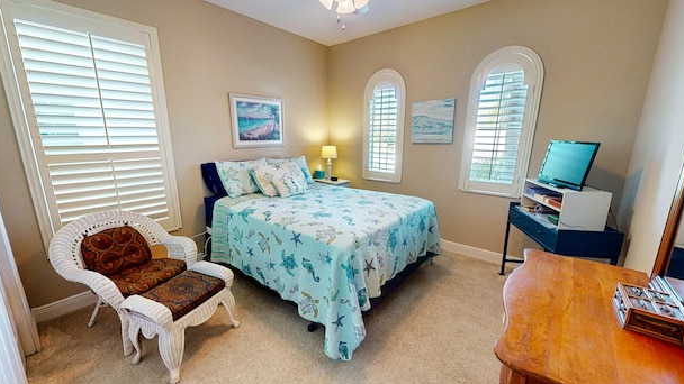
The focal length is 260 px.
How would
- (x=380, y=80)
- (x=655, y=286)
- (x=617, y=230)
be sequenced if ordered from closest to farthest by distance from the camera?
(x=655, y=286), (x=617, y=230), (x=380, y=80)

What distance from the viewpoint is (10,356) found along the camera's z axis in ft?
3.99

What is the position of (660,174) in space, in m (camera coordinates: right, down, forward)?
(2.05, -0.11, 1.73)

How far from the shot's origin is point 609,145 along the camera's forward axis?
2.39 meters

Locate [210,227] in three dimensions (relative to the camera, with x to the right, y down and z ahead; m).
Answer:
(-1.45, 0.39, 2.88)

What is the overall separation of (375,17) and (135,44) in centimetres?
250

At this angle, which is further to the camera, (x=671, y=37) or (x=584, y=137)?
(x=584, y=137)

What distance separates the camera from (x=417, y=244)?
2545 mm

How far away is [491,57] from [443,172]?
132 cm

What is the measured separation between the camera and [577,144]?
215cm

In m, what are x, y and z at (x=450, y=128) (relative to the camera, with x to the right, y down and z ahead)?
(1.30, -0.76, 3.19)

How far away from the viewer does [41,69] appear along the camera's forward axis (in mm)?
1898

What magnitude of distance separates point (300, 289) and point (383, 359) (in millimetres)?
727

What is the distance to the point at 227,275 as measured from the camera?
1.90m

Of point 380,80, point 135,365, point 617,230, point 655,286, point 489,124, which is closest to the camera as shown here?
point 655,286

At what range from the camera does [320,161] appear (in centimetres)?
441

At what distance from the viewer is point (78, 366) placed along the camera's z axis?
1662mm

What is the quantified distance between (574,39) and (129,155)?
4.18 meters

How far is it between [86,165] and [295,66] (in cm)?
269

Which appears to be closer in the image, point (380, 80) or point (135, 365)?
point (135, 365)

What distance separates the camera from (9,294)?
1611 mm

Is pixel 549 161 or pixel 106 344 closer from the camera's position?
pixel 106 344

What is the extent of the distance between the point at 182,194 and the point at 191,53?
149 centimetres
